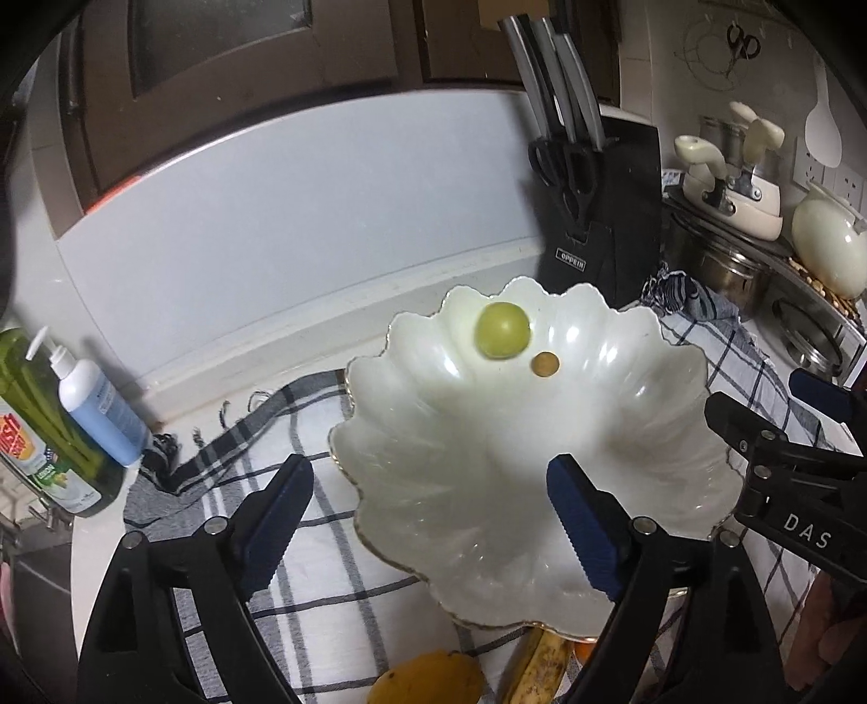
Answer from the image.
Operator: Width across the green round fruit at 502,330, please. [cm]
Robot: Approx. 5.2 cm.
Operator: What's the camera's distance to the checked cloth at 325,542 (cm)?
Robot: Approx. 20.8 cm.
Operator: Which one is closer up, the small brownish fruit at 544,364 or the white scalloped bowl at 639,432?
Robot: The white scalloped bowl.
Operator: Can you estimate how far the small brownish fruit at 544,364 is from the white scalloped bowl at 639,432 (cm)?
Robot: Approx. 10.6 cm.
